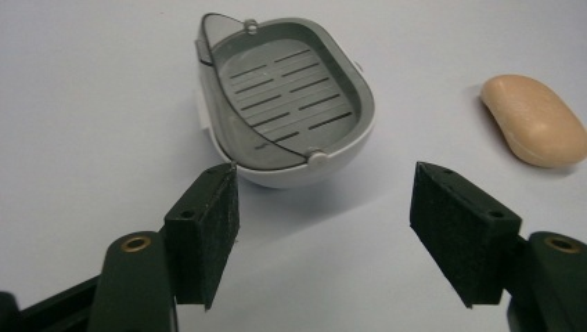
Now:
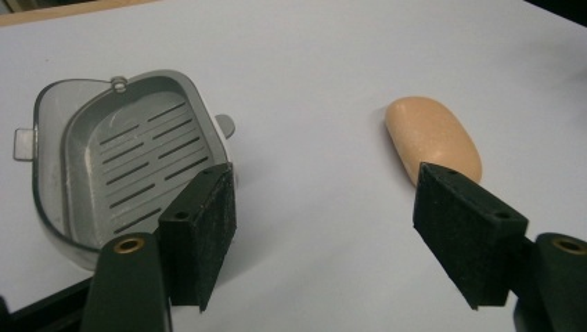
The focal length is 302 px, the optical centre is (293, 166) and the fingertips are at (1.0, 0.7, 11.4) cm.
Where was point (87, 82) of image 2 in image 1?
[227, 19]
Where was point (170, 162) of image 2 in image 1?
[302, 96]
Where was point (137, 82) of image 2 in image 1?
[269, 26]
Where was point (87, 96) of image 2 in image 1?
[224, 33]
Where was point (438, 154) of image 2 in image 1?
[542, 126]
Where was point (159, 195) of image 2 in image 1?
[295, 121]
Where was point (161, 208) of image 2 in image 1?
[298, 131]
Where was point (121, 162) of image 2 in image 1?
[253, 93]
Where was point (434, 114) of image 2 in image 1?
[535, 90]
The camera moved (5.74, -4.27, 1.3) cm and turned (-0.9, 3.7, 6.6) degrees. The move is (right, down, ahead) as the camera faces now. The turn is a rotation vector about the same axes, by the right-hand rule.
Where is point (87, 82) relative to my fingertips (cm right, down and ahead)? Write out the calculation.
Same point in image 1: (227, 19)
Lens distortion: small
With the camera's turn undone = (227, 19) rotated by (0.9, -3.7, -6.6) degrees = (188, 20)
Shift in x = 188 − 87 = 101 px
Pixels from centre = 188 − 293 = -105 px
Depth = (focal length × move right − pixels from centre × move ahead) ÷ shift = (302 × 5.74 − (-105) × 1.3) ÷ 101 = (1733.48 − (-136.5)) ÷ 101 = 1869.98 ÷ 101 = 18.5 cm
Right of the camera ≈ -12.8 cm
Down from the camera ≈ -5.2 cm
From the fingertips = (right, down, depth) − fingertips = (-12.8, -5.2, 18.5) − (1.0, 0.7, 11.4) = (-13.8, -5.9, 7.1) cm
If I closed now, would that point be between the fingertips? no
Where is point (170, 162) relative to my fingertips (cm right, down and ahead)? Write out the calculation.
Same point in image 1: (302, 96)
Lens distortion: small
With the camera's turn undone = (302, 96) rotated by (0.9, -3.7, -6.6) degrees = (274, 91)
Shift in x = 274 − 170 = 104 px
Pixels from centre = 274 − 293 = -19 px
Depth = (focal length × move right − pixels from centre × move ahead) ÷ shift = (302 × 5.74 − (-19) × 1.3) ÷ 104 = (1733.48 − (-24.7)) ÷ 104 = 1758.18 ÷ 104 = 16.9 cm
Right of the camera = (x − centre x) × depth ÷ focal length = (170 − 293) × 16.9 ÷ 302 = -6.9 cm
Down from the camera = (y − centre y) × depth ÷ focal length = (162 − 166) × 16.9 ÷ 302 = -0.2 cm
From the fingertips = (right, down, depth) − fingertips = (-6.9, -0.2, 16.9) − (1.0, 0.7, 11.4) = (-7.9, -0.9, 5.5) cm
If I closed now, would that point be between the fingertips? no
